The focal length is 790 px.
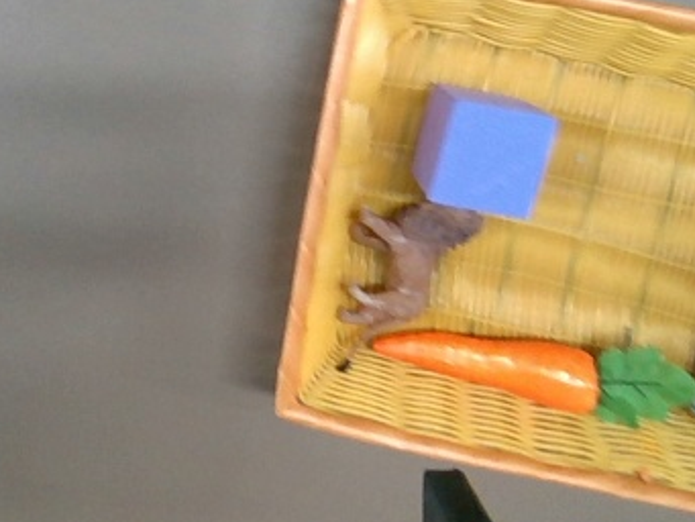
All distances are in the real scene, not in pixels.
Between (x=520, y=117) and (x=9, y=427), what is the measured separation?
40.7cm

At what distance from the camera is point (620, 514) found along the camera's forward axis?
59.3cm

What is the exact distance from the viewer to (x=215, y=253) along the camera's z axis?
20.82 inches

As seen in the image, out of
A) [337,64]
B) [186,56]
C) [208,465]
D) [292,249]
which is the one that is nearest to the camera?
[337,64]

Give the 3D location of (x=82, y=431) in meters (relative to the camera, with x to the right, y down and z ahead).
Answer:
(-0.190, 0.122, 0.556)

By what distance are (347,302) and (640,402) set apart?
0.193 metres

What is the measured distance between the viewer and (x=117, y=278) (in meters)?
0.530

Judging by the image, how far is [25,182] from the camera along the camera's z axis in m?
0.510

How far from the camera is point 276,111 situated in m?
0.508

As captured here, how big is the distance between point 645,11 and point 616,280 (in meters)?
0.185

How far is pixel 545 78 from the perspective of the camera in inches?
19.92

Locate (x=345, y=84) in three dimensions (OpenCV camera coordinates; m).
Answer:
(-0.002, -0.099, 0.440)

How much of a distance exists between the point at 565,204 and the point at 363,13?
19.2 centimetres

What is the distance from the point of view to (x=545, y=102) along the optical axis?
0.511 metres

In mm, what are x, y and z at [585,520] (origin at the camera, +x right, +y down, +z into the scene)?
(165, 181, 592)

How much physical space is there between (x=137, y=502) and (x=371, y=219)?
0.273 m

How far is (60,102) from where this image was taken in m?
0.499

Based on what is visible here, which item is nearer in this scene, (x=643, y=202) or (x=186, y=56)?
(x=186, y=56)

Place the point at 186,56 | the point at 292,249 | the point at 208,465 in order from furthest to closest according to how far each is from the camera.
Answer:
the point at 208,465, the point at 292,249, the point at 186,56

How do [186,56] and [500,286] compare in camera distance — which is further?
[500,286]

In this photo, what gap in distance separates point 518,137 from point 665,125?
126 mm

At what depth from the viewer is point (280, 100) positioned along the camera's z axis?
0.506m
